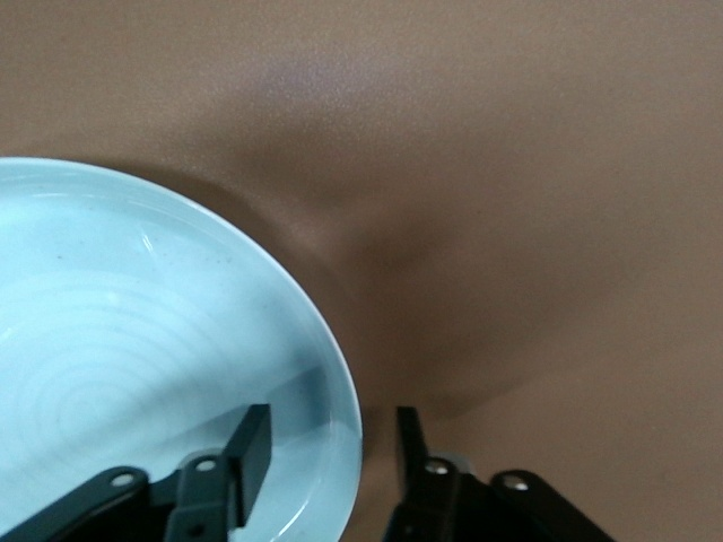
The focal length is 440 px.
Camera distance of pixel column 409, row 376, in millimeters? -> About 163 mm
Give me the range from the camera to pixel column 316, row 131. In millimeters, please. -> About 139 mm
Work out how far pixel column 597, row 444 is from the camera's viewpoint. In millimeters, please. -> About 176 mm
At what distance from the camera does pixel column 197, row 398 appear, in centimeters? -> About 15.7 cm
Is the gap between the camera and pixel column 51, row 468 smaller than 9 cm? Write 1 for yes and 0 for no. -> 0
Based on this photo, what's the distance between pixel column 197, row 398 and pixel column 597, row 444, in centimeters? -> About 15.8 cm
